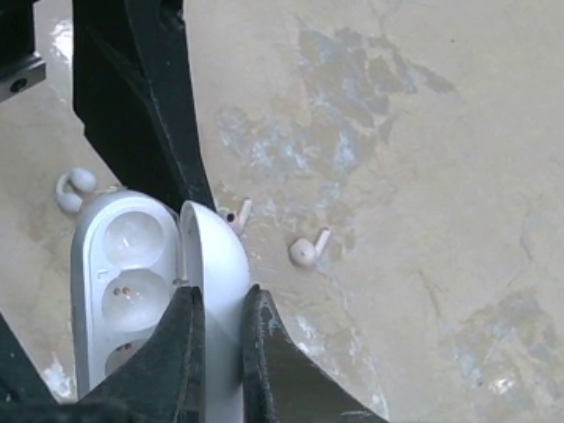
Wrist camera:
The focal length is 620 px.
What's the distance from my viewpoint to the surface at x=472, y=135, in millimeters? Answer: 446 millimeters
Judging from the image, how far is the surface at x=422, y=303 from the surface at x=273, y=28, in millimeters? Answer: 210 millimeters
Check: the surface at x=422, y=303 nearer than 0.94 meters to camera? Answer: yes
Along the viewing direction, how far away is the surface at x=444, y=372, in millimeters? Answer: 405 millimeters
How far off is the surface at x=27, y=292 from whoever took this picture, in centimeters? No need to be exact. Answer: 35 centimeters
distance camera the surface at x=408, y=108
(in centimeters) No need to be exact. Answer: 44 centimeters
